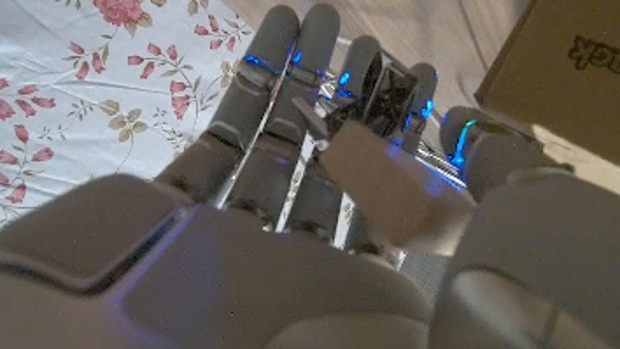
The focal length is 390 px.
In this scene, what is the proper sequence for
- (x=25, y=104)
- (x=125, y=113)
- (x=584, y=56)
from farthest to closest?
(x=125, y=113) → (x=25, y=104) → (x=584, y=56)

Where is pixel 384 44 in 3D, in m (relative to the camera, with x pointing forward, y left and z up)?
(0.340, -0.067, 0.108)

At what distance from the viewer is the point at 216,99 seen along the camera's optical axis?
646 mm

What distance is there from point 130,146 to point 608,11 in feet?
1.957

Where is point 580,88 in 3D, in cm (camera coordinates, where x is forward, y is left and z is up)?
(12.0, -8.7, 2.6)

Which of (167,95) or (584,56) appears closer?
(584,56)

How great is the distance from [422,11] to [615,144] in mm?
159

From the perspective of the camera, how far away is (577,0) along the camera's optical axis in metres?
0.125

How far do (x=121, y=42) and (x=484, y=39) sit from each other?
0.478m

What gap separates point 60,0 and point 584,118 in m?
0.554

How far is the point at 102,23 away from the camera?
507 mm

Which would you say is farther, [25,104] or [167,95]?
[167,95]

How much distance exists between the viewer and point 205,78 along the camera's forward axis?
62.1cm

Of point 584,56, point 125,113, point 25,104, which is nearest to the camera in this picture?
point 584,56

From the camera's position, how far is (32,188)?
1.765ft

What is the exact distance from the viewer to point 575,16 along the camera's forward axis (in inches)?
4.89

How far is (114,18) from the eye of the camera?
20.18 inches

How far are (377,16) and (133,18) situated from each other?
15.01 inches

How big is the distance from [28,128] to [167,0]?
23.4cm

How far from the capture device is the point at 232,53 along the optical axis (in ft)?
2.074

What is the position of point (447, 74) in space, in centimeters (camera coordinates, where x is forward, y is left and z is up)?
(31.3, -11.4, 7.7)

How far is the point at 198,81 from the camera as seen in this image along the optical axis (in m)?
0.617
